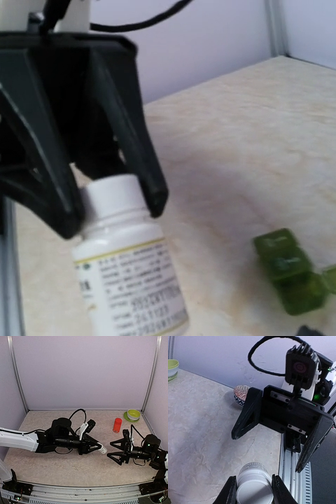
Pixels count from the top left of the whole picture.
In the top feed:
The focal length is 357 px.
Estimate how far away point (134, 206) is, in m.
0.116
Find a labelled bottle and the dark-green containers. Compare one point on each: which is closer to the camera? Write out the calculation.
Labelled bottle: at (133, 280), depth ≈ 10.7 cm
Dark-green containers: at (292, 272), depth ≈ 29.4 cm
Depths: 10.7 < 29.4
Closer to the camera: labelled bottle
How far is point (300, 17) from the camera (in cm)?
79.3
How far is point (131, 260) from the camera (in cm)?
10.8
